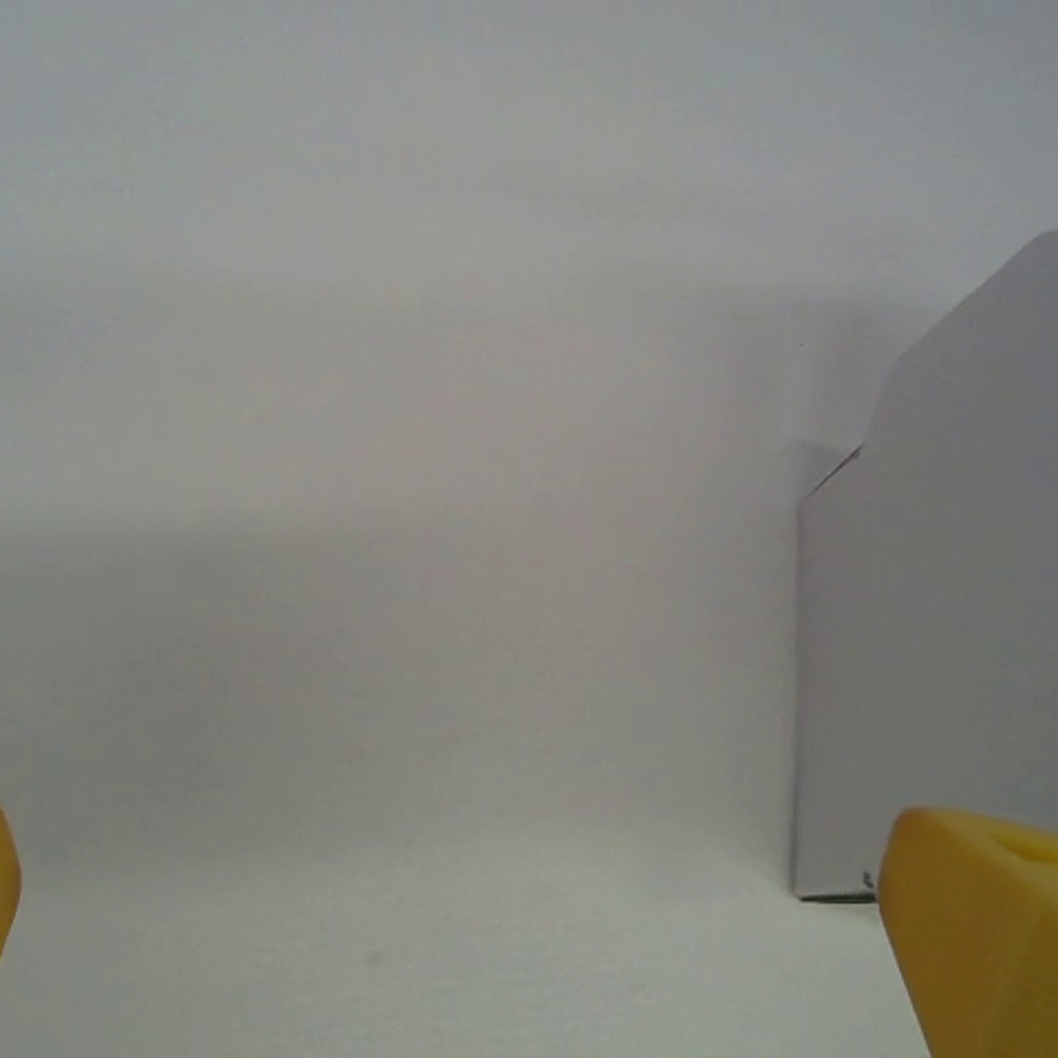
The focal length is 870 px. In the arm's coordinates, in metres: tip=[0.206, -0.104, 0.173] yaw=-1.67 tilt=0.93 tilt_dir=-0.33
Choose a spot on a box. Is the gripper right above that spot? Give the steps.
Box: pixel (981, 545)
Going straight down, the gripper lands at: (286, 897)
Gap right in the image ~ 0.156 m
Gap up in the image ~ 0.081 m
Image right, in the arm's axes = (cos(yaw), sin(yaw)) = (cos(-1.67), sin(-1.67)) = (-0.099, -0.995)
Image up, in the arm's axes = (-sin(yaw), cos(yaw)) = (0.995, -0.099)
Move = gap right * image right + gap up * image up = 0.156 * (-0.099, -0.995) + 0.081 * (0.995, -0.099) = (0.065, -0.163) m
Goal = tip + move = (0.206, -0.104) + (0.065, -0.163) = (0.271, -0.267) m
Distance to move = sqrt(0.065**2 + (-0.163)**2) = 0.175 m
Lined up (within 0.02 m)? 0.175 >= 0.02, so no
